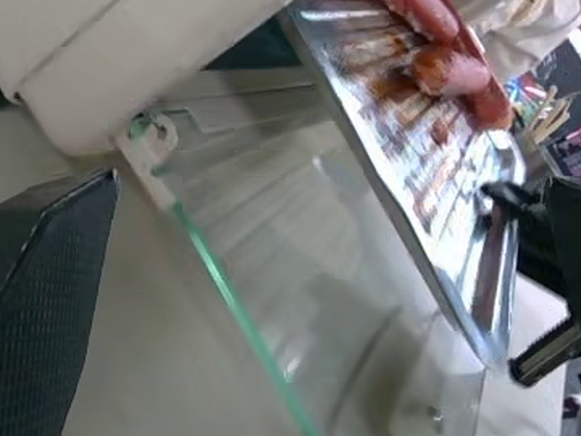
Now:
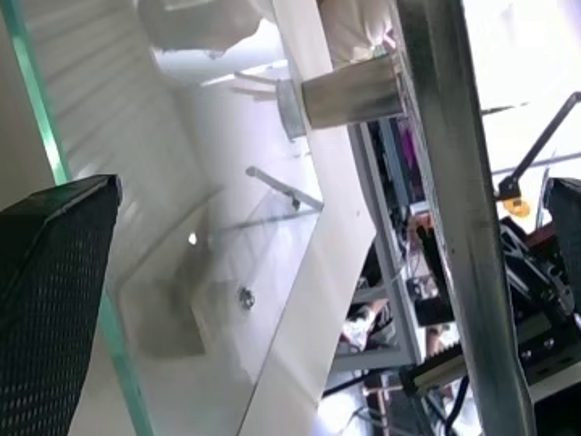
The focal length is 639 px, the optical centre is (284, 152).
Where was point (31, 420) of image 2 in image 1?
on the gripper
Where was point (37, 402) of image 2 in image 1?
on the gripper
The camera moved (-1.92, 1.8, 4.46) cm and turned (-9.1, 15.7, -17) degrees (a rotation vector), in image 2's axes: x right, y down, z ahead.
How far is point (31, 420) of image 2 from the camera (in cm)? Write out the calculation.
Match in image 1: it moves with the camera, so can't triangulate
Estimated depth ≈ 6.7 cm
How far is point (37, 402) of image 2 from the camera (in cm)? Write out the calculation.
Match in image 1: it moves with the camera, so can't triangulate
Estimated depth ≈ 6.9 cm
